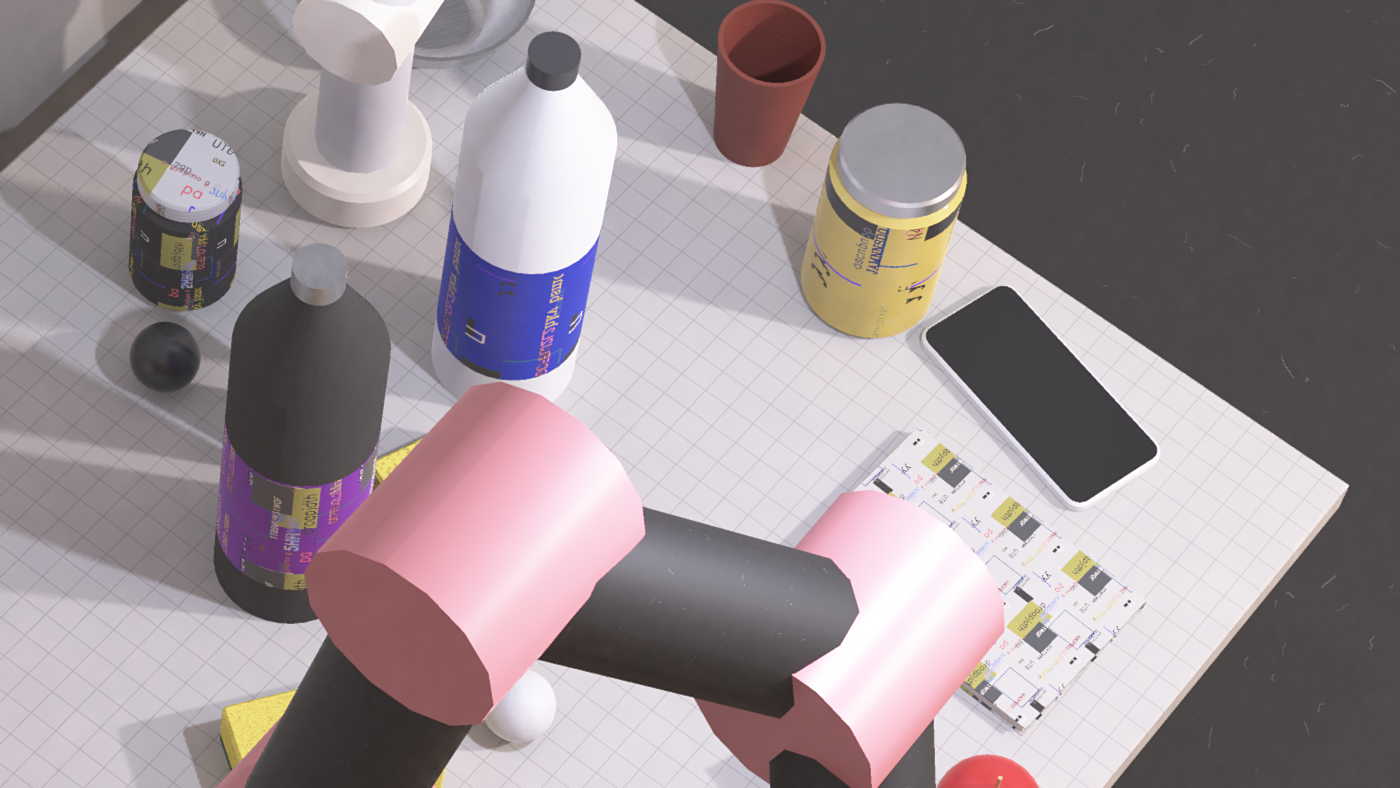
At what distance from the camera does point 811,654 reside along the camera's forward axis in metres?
2.335

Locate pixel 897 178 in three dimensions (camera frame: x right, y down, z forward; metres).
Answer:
(0.118, -0.129, 2.888)

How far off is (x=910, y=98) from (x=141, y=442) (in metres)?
1.256

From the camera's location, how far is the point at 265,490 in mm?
2719

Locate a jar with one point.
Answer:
(185, 220)

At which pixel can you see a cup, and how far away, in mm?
[763,78], 3056 mm

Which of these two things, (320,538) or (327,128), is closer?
(320,538)

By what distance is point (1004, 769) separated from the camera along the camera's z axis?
2.779 m

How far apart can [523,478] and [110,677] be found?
0.662 meters

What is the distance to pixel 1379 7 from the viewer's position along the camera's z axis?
4.122 metres

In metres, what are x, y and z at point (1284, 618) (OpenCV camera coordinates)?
(0.457, 0.175, 3.780)

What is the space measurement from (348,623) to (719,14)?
72.80 inches

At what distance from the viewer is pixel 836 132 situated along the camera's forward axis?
156.62 inches

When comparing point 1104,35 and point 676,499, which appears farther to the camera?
point 1104,35

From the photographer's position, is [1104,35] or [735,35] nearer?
[735,35]

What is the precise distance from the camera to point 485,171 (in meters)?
2.743

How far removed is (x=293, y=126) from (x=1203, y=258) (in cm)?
117.6

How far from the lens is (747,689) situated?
232.8cm

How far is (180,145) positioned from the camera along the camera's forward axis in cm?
287.7
